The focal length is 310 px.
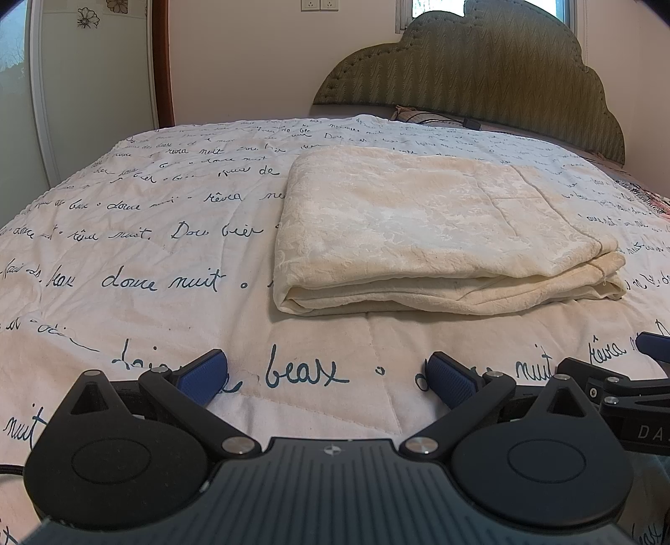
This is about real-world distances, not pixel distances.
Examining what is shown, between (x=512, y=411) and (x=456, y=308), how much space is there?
84 millimetres

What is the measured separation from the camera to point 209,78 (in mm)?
1193

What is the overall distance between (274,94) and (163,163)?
3.761ft

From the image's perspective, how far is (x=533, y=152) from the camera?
579 mm

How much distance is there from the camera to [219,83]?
121.6 cm

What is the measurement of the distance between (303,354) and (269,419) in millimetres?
37

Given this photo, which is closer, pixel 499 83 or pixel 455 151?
pixel 455 151

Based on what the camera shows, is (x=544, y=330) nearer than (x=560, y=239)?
Yes

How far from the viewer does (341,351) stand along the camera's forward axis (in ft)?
0.486

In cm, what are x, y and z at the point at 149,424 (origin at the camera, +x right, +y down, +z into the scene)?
(-4.4, 3.4, 6.0)

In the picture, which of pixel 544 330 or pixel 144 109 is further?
pixel 144 109

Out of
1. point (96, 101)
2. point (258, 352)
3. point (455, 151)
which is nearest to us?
point (258, 352)

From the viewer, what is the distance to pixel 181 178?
0.328 meters

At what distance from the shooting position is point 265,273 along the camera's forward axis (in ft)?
0.637

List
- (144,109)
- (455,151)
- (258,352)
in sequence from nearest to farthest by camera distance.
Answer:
(258,352) → (455,151) → (144,109)

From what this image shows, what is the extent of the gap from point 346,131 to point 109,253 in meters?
0.459

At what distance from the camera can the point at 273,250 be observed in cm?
21.6

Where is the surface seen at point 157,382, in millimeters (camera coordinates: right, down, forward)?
(-52, 30, 80)

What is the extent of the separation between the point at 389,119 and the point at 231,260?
1.403 metres

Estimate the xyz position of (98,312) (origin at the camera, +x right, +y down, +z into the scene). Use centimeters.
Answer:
(-14.3, 1.9, 15.3)

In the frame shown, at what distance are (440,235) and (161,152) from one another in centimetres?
46.8

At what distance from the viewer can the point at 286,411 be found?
123mm

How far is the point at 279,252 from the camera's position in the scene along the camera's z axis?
0.570 ft
